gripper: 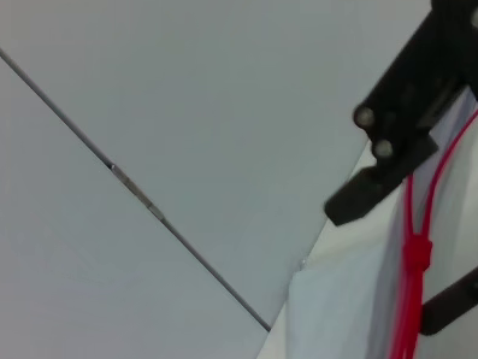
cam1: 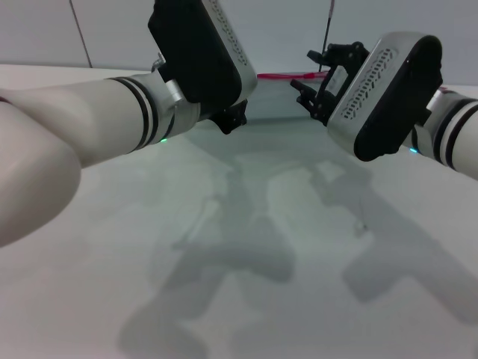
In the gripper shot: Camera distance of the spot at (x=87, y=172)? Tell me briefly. 14.6 in or so.
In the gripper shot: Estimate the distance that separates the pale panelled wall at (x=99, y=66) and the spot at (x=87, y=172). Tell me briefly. About 2.2 in.
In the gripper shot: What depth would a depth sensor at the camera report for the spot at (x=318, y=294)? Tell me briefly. I'd estimate 18.1 in.
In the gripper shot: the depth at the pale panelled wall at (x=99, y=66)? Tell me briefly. Depth: 14.7 in.
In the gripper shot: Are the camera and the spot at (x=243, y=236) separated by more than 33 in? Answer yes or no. no
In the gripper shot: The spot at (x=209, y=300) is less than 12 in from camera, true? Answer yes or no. no
